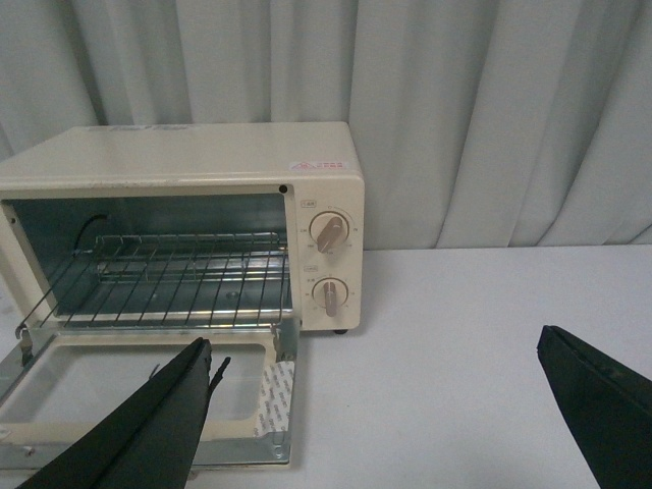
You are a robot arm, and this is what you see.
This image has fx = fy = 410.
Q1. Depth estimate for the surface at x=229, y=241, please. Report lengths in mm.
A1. Its depth is about 557 millimeters.

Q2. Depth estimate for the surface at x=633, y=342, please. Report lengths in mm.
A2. Its depth is about 470 millimeters.

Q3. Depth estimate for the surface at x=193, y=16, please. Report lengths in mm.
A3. Its depth is about 448 millimeters.

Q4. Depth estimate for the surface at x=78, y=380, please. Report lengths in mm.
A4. Its depth is about 419 millimeters.

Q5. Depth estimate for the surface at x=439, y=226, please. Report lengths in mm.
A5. Its depth is about 626 millimeters.

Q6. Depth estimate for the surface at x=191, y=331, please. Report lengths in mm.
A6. Its depth is about 431 millimeters.

